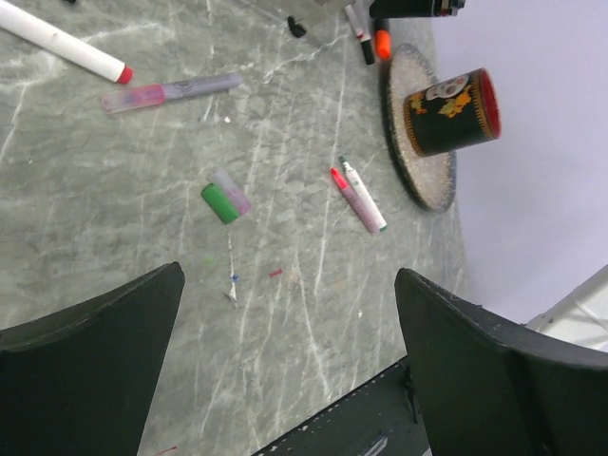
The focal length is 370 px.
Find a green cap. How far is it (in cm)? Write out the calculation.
Location: (212, 194)
Edge pixels: (205, 186), (233, 220)
Apparent size = √((233 − 205)² + (220 − 186)²) = 44 px
Actual size ≈ 3.1 cm
Distance = focal length × actual size ÷ apparent size = 370 × 3.1 ÷ 44 = 26.1 cm
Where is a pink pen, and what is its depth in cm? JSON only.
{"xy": [347, 190], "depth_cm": 41.1}
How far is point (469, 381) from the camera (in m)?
0.083
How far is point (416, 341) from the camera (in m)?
0.122
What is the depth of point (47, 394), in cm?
7.3
